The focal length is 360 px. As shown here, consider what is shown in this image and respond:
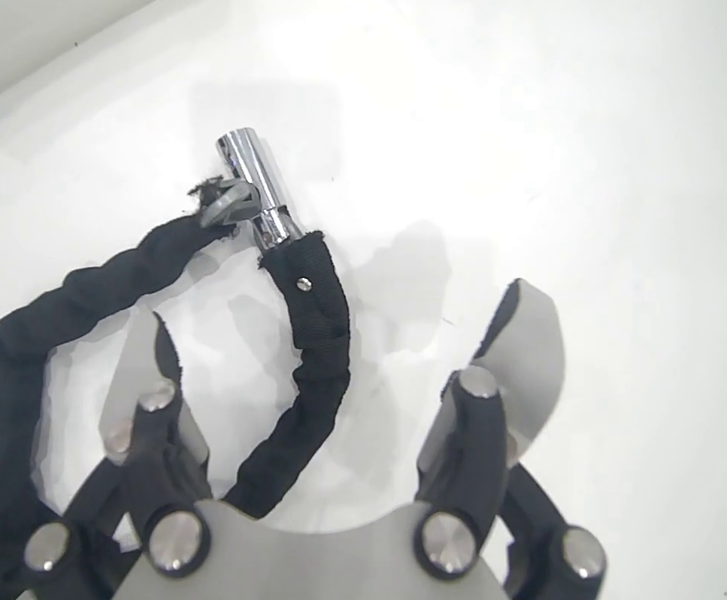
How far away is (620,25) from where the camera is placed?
0.542 ft

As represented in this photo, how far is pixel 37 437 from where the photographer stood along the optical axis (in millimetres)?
165

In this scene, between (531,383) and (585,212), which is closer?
(531,383)

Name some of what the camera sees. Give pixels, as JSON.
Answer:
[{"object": "chain lock", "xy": [16, 361]}]

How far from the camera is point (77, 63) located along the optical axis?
5.51 inches

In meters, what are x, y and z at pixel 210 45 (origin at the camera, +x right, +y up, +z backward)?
(-0.066, 0.112, -0.147)

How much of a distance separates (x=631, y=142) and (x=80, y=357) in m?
0.286

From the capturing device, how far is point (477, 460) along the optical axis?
73mm

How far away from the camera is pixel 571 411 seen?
198 millimetres

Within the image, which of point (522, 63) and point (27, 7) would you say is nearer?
point (27, 7)

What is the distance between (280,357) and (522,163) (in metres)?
0.145

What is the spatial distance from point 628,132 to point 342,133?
0.435 ft

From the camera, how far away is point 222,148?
14.4 cm

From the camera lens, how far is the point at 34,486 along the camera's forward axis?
0.522ft

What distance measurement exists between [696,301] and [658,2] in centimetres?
14.4

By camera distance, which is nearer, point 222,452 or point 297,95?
point 297,95

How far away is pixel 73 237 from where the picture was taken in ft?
0.502

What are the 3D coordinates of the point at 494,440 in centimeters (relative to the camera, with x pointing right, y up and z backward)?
(2.7, -2.8, -7.6)
